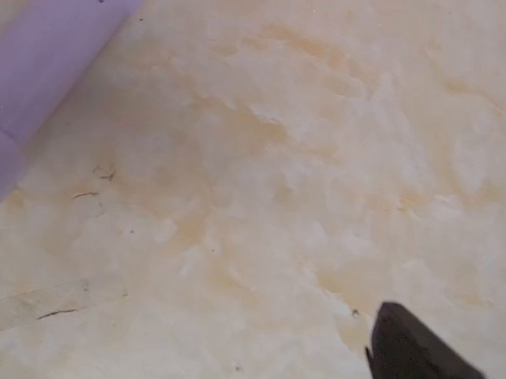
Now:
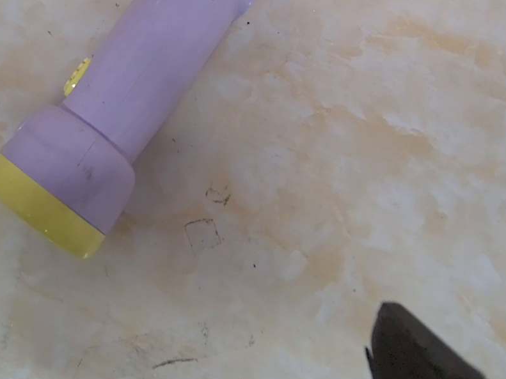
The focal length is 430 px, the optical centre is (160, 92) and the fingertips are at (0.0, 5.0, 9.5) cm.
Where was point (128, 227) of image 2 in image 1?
[22, 200]
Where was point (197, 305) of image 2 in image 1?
[80, 265]
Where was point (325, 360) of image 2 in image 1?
[185, 306]
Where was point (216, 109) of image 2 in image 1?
[107, 96]
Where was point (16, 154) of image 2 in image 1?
out of view
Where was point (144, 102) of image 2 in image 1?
[34, 95]
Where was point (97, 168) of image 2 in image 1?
out of view
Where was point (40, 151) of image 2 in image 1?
out of view
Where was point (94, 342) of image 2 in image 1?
out of view
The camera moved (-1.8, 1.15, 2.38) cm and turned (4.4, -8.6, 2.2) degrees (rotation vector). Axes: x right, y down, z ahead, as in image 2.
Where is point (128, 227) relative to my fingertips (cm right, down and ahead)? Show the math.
In image 1: (22, 200)
Lens distortion: small
Corrected for the turn = (22, 200) rotated by (-4.4, 8.6, -2.2) degrees = (93, 235)
Disparity in x = 93 − 128 = -35 px
Pixels from centre = 93 − 160 = -67 px
Depth = (focal length × move right − pixels from centre × move ahead) / disparity = (430 × (-1.8) − (-67) × 2.38) / (-35) = (-774 − (-159.46)) / (-35) = -614.54 / (-35) = 17.6 cm
Right of the camera ≈ -1.3 cm
Down from the camera ≈ 5.2 cm
Offset = (right, down, depth) − fingertips = (-1.3, 5.2, 17.6) − (0.0, 5.0, 9.5) = (-1.3, 0.2, 8.1) cm
If I closed now, would that point be between the fingertips? no
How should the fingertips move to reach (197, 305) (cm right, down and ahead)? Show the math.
In image 1: (80, 265)
Lens distortion: small
Corrected for the turn = (80, 265) rotated by (-4.4, 8.6, -2.2) degrees = (151, 303)
Disparity in x = 151 − 197 = -46 px
Pixels from centre = 151 − 160 = -9 px
Depth = (focal length × move right − pixels from centre × move ahead) / disparity = (430 × (-1.8) − (-9) × 2.38) / (-46) = (-774 − (-21.42)) / (-46) = -752.58 / (-46) = 16.4 cm
Right of the camera ≈ 1.4 cm
Down from the camera ≈ 7.6 cm
Offset = (right, down, depth) − fingertips = (1.4, 7.6, 16.4) − (0.0, 5.0, 9.5) = (1.4, 2.6, 6.9) cm
If I closed now, would that point be between the fingertips? no
